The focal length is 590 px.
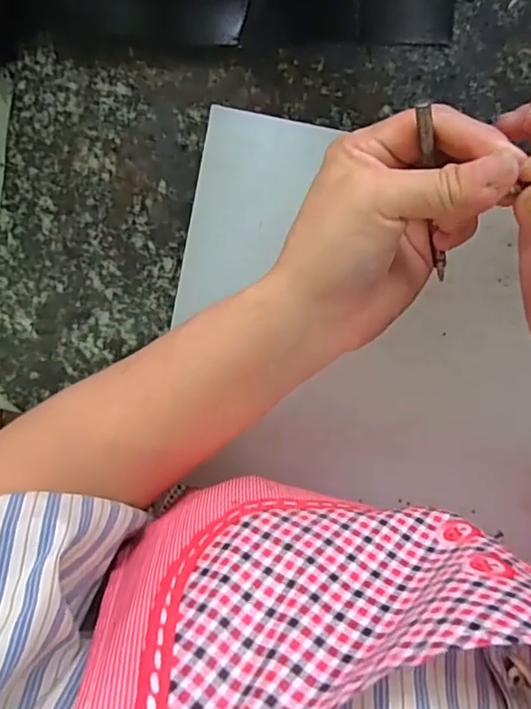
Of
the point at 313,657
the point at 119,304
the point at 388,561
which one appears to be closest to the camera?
the point at 313,657

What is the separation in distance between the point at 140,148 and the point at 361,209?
6.42 inches

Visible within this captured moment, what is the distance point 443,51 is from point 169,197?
16.3cm

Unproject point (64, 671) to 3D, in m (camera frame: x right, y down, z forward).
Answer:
(-0.064, 0.100, 0.202)

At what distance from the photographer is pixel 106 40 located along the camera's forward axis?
303 millimetres

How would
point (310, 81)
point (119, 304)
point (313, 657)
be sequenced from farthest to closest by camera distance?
point (119, 304) > point (310, 81) > point (313, 657)

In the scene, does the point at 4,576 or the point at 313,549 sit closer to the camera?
the point at 4,576

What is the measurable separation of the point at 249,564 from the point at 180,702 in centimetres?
5.0

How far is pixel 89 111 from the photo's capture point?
12.29 inches

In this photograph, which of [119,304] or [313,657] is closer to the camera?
[313,657]

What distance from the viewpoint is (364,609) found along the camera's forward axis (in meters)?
0.202

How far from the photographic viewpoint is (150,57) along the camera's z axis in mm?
304

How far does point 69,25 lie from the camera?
303 mm

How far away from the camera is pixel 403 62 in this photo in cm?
29.1

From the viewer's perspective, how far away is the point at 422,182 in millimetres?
201

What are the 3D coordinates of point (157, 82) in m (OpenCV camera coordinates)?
(-0.058, -0.146, 0.306)

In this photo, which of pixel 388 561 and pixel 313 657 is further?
pixel 388 561

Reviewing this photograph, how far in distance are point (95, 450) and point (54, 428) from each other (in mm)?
23

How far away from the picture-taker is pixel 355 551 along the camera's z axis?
0.224 metres

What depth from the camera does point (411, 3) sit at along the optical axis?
22.9 centimetres

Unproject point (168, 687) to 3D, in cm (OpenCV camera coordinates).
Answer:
(-2.7, 9.4, 18.0)

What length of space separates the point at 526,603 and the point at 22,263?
0.956 feet

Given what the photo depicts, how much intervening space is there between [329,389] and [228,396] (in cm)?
7.8
